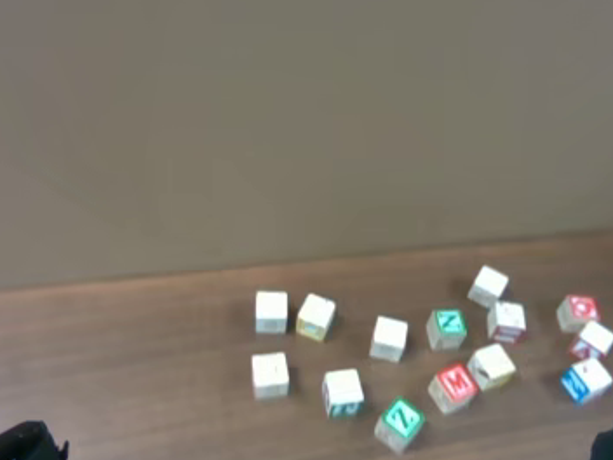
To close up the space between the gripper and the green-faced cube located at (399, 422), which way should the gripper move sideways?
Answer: right
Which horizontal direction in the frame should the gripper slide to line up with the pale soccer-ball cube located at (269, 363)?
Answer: left
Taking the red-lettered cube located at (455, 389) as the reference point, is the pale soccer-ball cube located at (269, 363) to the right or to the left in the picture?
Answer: left
